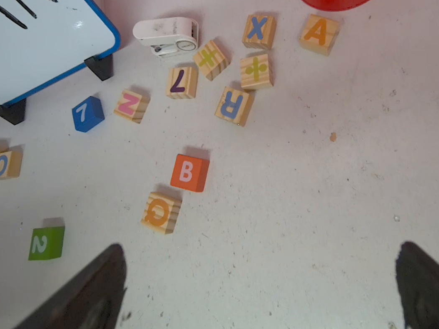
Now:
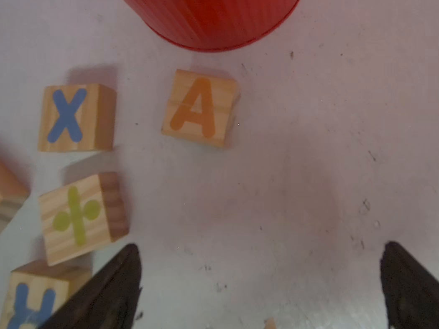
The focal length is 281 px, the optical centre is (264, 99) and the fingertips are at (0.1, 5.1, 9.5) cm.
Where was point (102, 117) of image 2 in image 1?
[271, 32]
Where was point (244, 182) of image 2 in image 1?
[333, 72]
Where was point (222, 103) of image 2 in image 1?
[330, 31]
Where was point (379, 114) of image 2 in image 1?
[411, 51]
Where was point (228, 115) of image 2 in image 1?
[332, 36]
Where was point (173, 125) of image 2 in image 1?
[305, 37]
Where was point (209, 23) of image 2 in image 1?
out of view
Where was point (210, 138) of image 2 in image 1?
[322, 45]
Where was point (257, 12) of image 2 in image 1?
out of view
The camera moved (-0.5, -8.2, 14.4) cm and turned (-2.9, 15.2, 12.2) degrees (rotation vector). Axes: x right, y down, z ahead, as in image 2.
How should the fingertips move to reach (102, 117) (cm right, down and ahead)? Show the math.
In image 1: (271, 32)
Lens distortion: small, but non-square pixels can throw off triangulation
Depth ≈ 14.2 cm
Right of the camera = (x - centre x) × depth / focal length = (102 - 264) × 14.2 / 281 = -8.2 cm
Down from the camera = (y - centre y) × depth / focal length = (117 - 99) × 14.2 / 281 = 0.9 cm
Offset = (right, down, depth) - fingertips = (-8.2, 0.9, 14.2) - (0.1, 5.1, 9.5) = (-8.3, -4.2, 4.7) cm
If I closed now, would that point be between the fingertips? no
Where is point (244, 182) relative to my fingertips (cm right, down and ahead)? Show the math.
In image 1: (333, 72)
Lens distortion: small
With the camera's turn undone = (333, 72) rotated by (2.9, -15.2, -12.2) degrees = (249, 53)
Disparity in y = 53 - 182 = -129 px
Pixels from centre = 53 - 99 = -46 px
Depth = (focal length × move down - pixels from centre × move ahead) / disparity = (281 × (-8.2) - (-46) × 14.4) / (-129) = (-2304.2 - (-662.4)) / (-129) = -1641.8 / (-129) = 12.7 cm
Right of the camera ≈ -0.9 cm
Down from the camera ≈ 3.5 cm
Offset = (right, down, depth) - fingertips = (-0.9, 3.5, 12.7) - (0.1, 5.1, 9.5) = (-1.0, -1.6, 3.2) cm
If I closed now, would that point be between the fingertips? no
